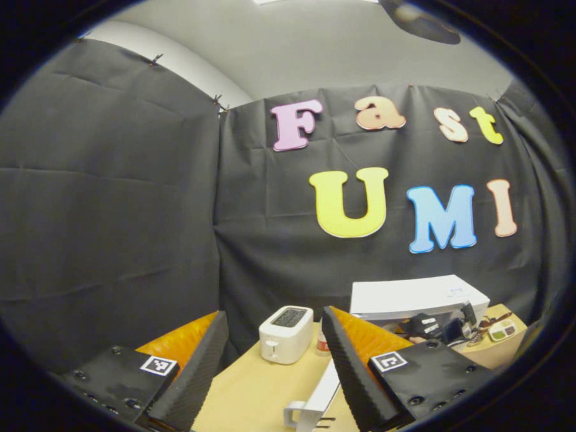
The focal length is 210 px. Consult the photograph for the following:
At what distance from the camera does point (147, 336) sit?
1.639 feet

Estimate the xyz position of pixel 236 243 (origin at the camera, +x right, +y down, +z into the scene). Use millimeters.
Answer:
(-245, 150, 940)

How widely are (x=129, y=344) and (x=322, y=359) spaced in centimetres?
71.6

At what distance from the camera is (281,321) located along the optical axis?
1.952 feet

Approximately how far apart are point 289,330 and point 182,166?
863mm

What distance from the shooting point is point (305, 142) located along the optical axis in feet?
3.204

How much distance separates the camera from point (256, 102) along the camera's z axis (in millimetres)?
1106

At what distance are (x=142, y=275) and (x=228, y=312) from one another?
55.4 centimetres

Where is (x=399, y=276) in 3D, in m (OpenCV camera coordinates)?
(0.494, 0.289, 0.755)

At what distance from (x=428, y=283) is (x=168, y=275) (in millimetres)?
989

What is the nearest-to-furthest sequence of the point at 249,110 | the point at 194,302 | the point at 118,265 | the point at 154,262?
the point at 118,265, the point at 154,262, the point at 194,302, the point at 249,110

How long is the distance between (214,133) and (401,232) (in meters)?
1.121

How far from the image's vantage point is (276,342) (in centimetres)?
50.9

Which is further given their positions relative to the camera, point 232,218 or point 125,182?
point 232,218

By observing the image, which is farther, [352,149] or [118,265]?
[352,149]

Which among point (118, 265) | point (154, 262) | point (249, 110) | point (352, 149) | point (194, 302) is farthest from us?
point (249, 110)

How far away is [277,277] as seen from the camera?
2.866ft

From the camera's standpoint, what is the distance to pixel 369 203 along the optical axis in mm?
828

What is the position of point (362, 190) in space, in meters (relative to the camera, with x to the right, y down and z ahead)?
(0.332, -0.127, 0.856)

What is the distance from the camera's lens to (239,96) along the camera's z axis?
82.52 inches

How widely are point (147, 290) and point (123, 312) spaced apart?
145 millimetres

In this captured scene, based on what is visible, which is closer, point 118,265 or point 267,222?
point 118,265

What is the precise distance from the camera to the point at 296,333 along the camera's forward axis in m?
0.520
